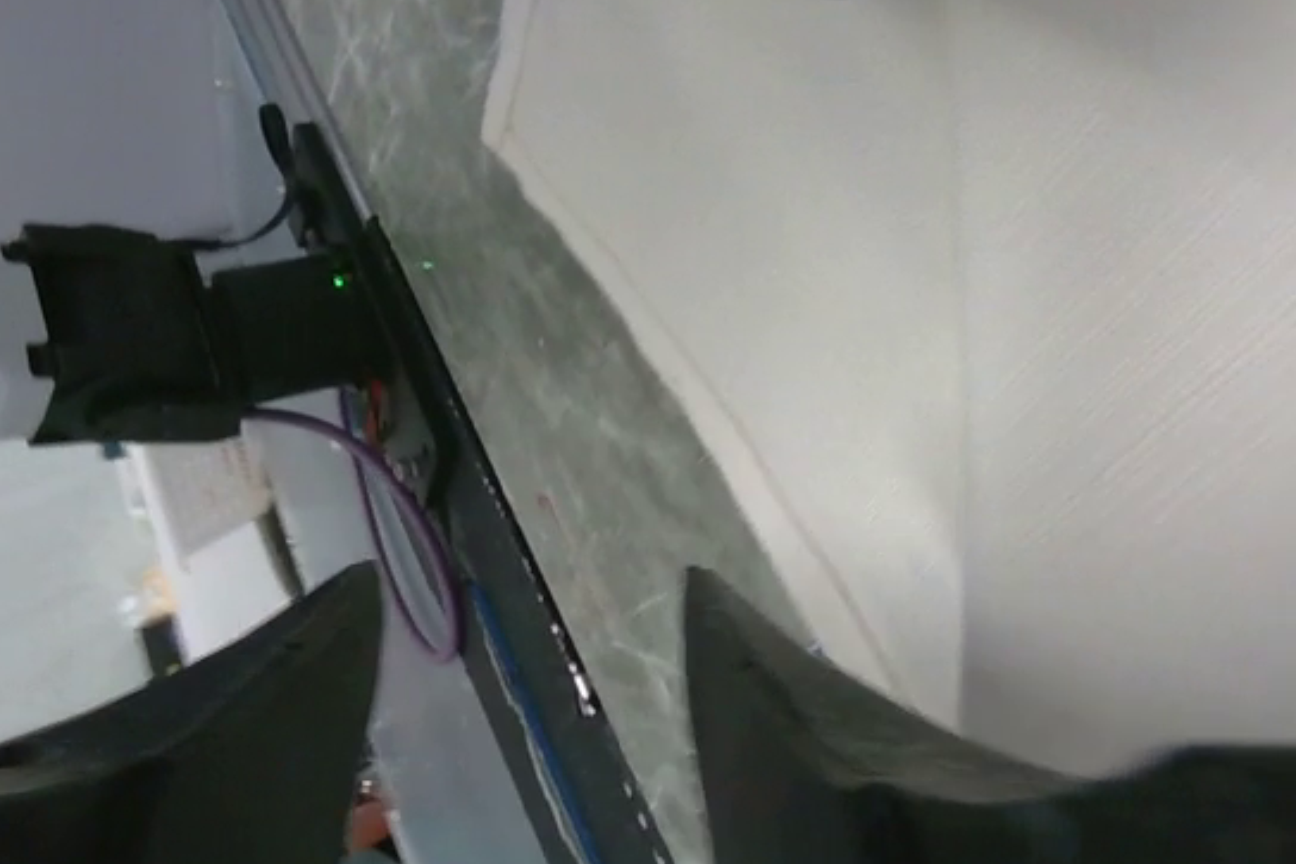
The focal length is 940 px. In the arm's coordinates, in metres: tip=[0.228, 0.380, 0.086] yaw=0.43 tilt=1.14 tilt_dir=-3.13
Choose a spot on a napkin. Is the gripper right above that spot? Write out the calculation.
Napkin: at (854, 265)
Spot straight below the gripper: (854, 492)
Gap right in the picture ≈ -0.008 m
Gap up in the picture ≈ 0.041 m
Picture right, in the arm's axes = (cos(yaw), sin(yaw)) = (cos(0.43), sin(0.43)) = (0.909, 0.417)
Picture up, in the arm's axes = (-sin(yaw), cos(yaw)) = (-0.417, 0.909)
Move = gap right × picture right + gap up × picture up = -0.008 × (0.909, 0.417) + 0.041 × (-0.417, 0.909) = (-0.024, 0.034) m
Goal = tip + move = (0.228, 0.380) + (-0.024, 0.034) = (0.204, 0.414) m
Length of the move = √((-0.024)² + 0.034²) = 0.042 m
Lined up (within 0.02 m)? 0.042 ≥ 0.02, so no
